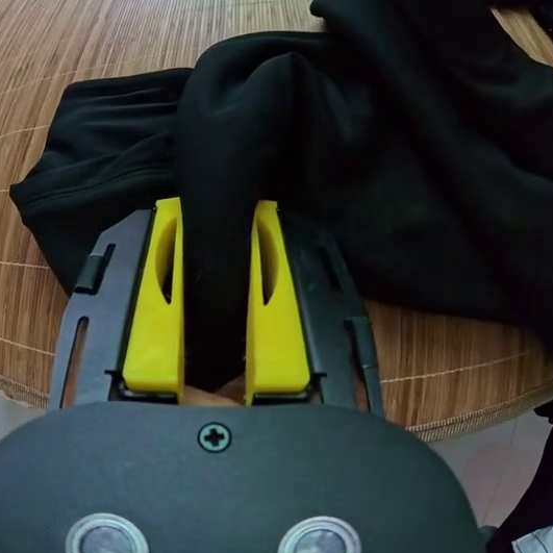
Quick one: depth of pixel (43, 286)?
Answer:
about 21.4 centimetres
how far away is pixel (419, 175) from the camera in this shot
Answer:
about 21.6 centimetres
Tell me the distance from the camera to pixel (201, 36).
Answer:
about 23.7 centimetres
What depth would a depth sensor at the camera report for pixel (240, 6)?
Answer:
about 24.1 centimetres
depth from camera for pixel (136, 41)
Answer:
about 23.6 centimetres
Find the distance between pixel (100, 21) and the camera.
Answer:
about 23.8 centimetres
please estimate depth for pixel (60, 98)
Answer:
about 22.9 centimetres
